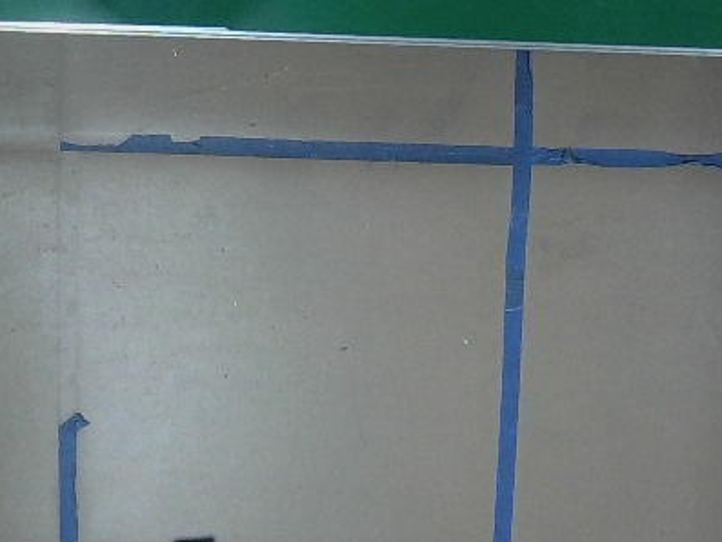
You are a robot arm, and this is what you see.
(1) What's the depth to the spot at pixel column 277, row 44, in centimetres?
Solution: 45.1 cm, roughly.
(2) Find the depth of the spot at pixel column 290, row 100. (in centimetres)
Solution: Roughly 45.5 cm.
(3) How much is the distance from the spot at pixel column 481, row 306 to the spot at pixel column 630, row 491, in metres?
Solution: 0.137 m
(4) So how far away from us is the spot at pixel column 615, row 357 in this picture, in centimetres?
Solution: 46.5 cm or so.
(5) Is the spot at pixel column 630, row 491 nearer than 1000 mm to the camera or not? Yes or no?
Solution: yes
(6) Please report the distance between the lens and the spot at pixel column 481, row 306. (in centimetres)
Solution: 46.5 cm or so.
